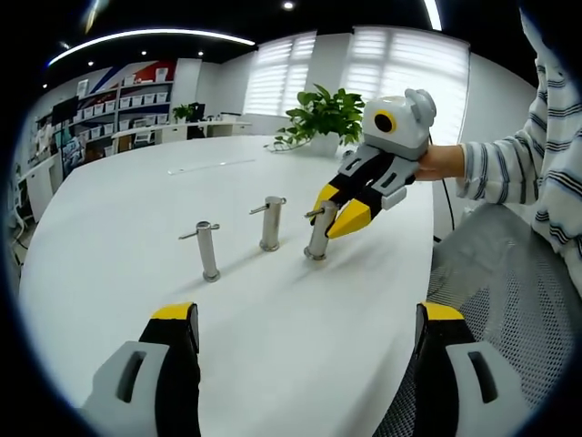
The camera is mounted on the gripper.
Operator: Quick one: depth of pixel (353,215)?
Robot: 18.5 cm
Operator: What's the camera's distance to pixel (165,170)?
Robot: 41.6 cm
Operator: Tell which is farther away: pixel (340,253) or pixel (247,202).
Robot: pixel (247,202)
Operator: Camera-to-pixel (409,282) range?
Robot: 22.5 cm
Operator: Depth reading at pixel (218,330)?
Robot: 13.1 cm
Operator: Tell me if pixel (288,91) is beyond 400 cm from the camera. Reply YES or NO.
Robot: NO
